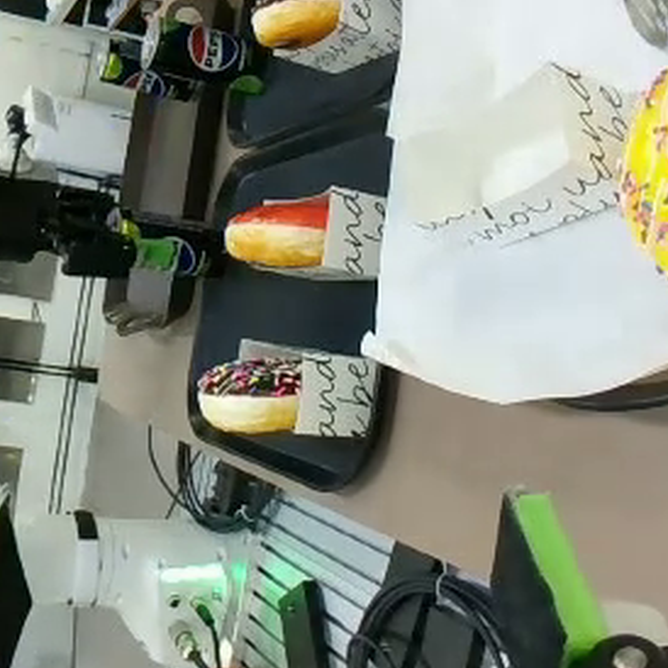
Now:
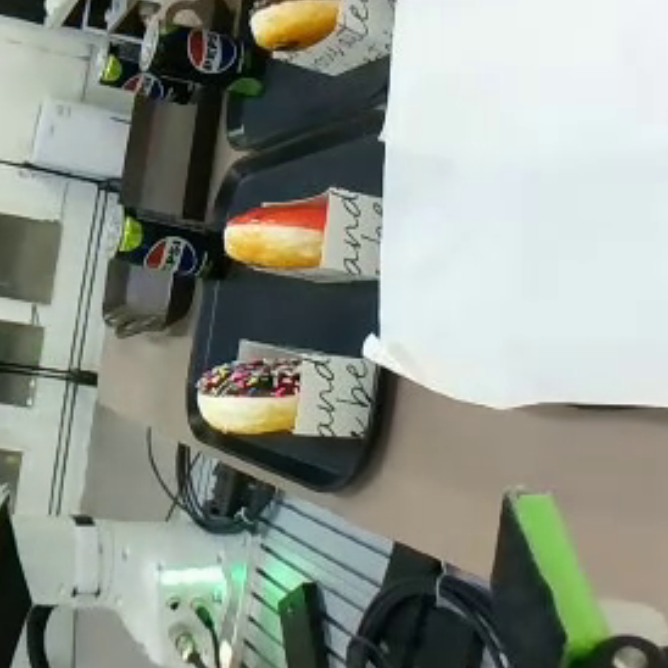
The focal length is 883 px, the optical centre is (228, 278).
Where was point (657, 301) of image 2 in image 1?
[658, 301]
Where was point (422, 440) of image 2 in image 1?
[424, 438]
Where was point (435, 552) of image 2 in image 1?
[435, 551]
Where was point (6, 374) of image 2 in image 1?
[6, 370]
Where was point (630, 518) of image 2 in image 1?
[631, 518]
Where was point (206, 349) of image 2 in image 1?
[206, 348]
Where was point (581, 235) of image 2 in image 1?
[583, 235]
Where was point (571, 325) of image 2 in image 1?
[573, 325]
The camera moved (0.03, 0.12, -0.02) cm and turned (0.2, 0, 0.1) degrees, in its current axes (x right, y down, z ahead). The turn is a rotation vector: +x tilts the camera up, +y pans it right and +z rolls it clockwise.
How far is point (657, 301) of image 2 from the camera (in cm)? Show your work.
In image 1: (658, 301)
Lens distortion: too large to triangulate
Depth by eye ≈ 33.4 cm
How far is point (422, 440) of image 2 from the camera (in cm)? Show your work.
In image 1: (424, 438)
Lens distortion: small
With the camera's turn undone = (424, 438) rotated by (-0.2, 0, -0.1) degrees = (424, 441)
Shift in x = 424 - 422 = 2 px, too small to triangulate
Depth by eye ≈ 49.9 cm
